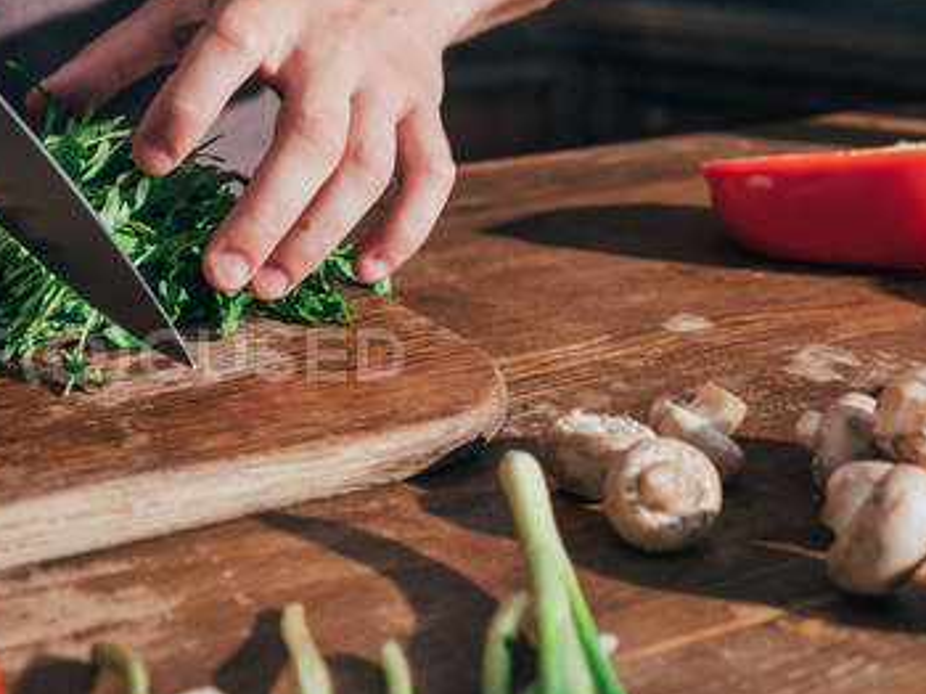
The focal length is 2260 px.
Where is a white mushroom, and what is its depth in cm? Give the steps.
Position in the image: (882, 525)
Opposite edges: (850, 592), (911, 464)
Apparent span = √((911 - 850)² + (592 - 464)²) = 142 px
Actual span ≈ 4.0 cm
Distance = focal length · actual span / apparent span = 2260 · 4.0 / 142 = 63.7 cm
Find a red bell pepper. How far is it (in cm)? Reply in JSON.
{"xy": [858, 205], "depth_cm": 87.1}
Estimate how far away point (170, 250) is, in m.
0.791
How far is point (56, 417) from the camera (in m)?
0.735
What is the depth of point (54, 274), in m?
0.779
